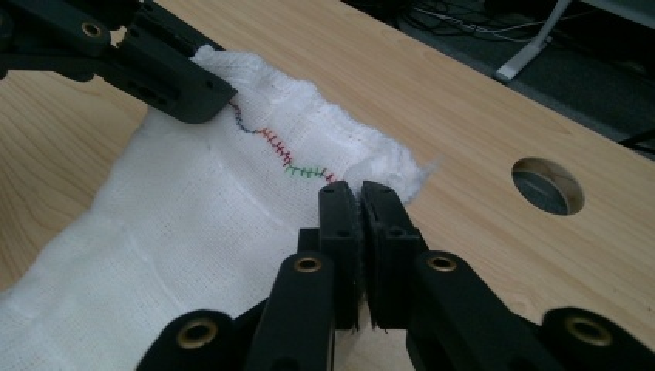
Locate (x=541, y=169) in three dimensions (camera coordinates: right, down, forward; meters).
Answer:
(0.158, -0.012, 0.246)

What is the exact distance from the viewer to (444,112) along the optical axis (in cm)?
26.6

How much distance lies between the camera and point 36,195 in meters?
0.186

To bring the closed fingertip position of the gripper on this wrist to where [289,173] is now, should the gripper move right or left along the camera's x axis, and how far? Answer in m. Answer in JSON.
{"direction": "left", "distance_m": 0.020}

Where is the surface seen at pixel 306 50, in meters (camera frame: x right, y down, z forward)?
(-0.018, -0.118, 0.293)

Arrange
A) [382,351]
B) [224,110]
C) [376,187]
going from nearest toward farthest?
[376,187]
[224,110]
[382,351]

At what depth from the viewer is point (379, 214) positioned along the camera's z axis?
80 mm

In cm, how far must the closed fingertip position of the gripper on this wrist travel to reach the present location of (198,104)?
6.8

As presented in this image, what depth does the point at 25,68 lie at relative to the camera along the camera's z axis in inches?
3.78

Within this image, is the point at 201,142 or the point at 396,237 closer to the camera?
the point at 396,237

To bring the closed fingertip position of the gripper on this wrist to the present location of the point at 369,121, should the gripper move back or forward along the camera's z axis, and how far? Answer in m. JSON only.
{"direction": "forward", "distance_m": 0.138}

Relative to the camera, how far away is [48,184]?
7.50 inches

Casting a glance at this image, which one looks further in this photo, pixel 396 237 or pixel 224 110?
pixel 224 110

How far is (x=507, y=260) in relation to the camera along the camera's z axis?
19.5cm

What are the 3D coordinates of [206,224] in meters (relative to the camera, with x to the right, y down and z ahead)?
(-0.039, 0.013, 0.109)

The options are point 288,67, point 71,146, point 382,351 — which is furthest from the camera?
point 288,67

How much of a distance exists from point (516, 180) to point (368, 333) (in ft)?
0.528

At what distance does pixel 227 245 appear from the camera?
10.3cm

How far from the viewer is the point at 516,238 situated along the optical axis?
204 mm

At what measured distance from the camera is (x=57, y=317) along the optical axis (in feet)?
0.356

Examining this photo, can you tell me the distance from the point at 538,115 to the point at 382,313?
0.273m

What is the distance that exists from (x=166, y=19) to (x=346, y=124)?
0.075 meters

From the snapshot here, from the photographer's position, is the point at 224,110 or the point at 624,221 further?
the point at 624,221

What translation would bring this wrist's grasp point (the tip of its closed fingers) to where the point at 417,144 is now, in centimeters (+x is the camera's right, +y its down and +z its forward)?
(5.7, -3.6, 12.9)

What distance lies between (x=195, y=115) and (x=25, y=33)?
0.048 meters

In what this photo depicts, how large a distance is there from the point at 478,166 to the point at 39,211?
0.269 meters

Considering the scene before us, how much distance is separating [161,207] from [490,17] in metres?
2.059
